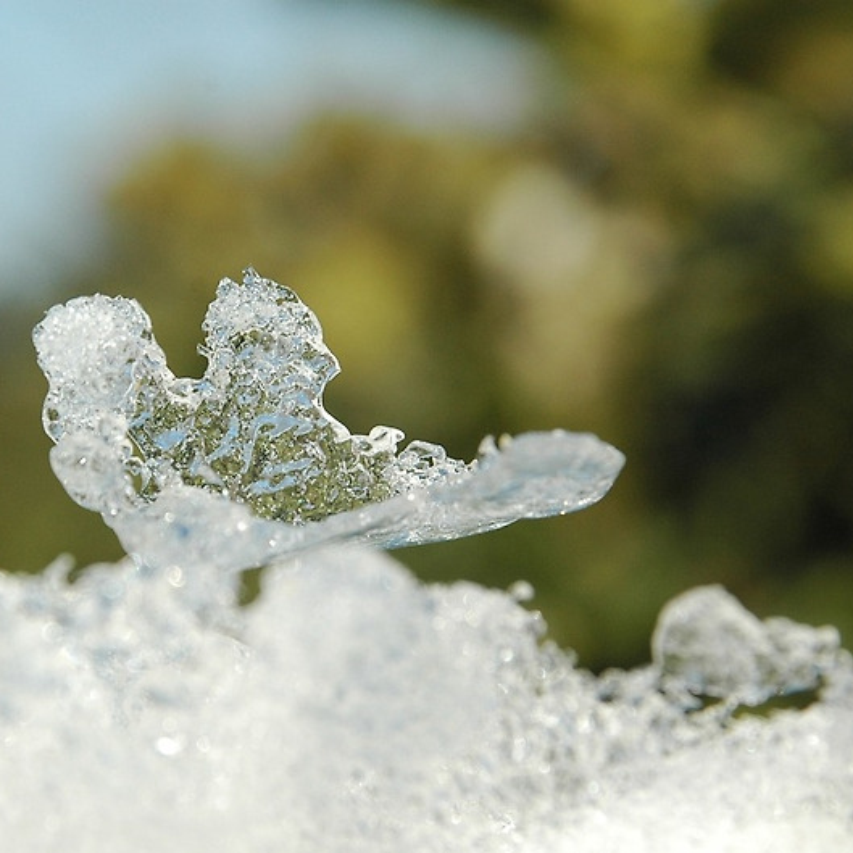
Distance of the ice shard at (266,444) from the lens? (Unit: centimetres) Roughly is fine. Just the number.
17
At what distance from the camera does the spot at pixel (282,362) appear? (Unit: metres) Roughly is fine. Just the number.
0.18
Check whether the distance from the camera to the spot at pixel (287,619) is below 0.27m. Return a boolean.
True
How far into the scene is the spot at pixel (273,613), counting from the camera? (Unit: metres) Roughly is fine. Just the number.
0.13
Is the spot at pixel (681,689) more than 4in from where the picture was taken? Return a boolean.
True
